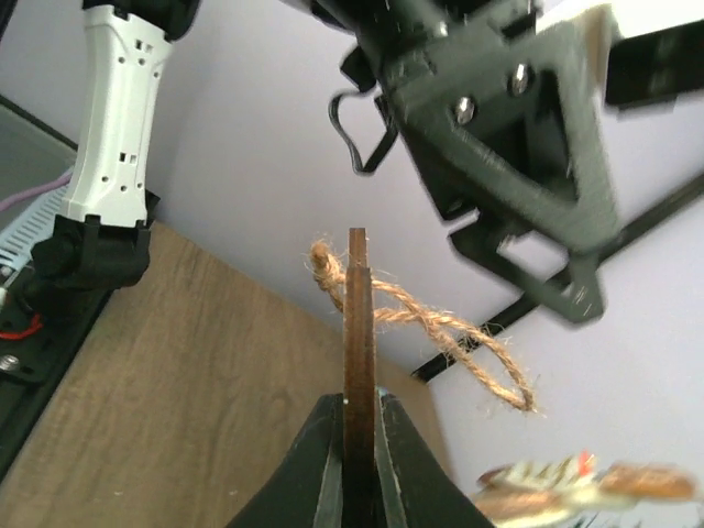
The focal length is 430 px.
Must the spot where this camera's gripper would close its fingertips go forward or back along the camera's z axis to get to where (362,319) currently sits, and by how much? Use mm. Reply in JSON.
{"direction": "back", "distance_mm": 21}

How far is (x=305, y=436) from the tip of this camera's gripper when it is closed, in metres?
0.026

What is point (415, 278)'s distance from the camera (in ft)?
2.998

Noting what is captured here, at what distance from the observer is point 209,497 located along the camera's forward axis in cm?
47.4

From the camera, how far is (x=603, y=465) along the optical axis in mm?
694

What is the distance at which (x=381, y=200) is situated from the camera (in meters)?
0.792

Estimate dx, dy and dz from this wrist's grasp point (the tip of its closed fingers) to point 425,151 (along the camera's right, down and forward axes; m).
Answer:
(0.025, -0.075, 0.059)

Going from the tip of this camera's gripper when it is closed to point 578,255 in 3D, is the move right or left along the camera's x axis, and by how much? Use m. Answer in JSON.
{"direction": "right", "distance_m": 0.068}

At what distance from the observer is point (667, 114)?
72.7 cm

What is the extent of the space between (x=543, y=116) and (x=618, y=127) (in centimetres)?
71.5

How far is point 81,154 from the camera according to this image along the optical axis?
1.317 ft

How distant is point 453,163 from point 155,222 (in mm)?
659

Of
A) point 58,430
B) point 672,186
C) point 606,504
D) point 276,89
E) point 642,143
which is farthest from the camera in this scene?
point 672,186

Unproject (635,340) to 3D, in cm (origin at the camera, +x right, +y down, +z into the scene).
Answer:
(51.1, 13.7, 76.0)

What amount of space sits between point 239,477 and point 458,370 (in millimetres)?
643

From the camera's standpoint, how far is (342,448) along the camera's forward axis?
0.070 m

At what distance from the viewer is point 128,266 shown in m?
0.431

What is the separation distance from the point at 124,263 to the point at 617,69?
42.7 cm

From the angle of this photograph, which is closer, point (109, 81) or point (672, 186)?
point (109, 81)

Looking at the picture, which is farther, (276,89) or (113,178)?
(276,89)

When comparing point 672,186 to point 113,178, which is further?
point 672,186

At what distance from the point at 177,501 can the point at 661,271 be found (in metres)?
0.869

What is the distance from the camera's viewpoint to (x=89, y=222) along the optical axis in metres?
0.395

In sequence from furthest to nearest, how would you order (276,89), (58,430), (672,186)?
(672,186) → (276,89) → (58,430)

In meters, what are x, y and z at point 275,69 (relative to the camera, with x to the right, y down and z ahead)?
(-0.112, -0.293, 0.644)

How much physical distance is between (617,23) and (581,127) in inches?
2.79

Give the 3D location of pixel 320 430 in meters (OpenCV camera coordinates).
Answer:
(-0.005, 0.029, 0.073)
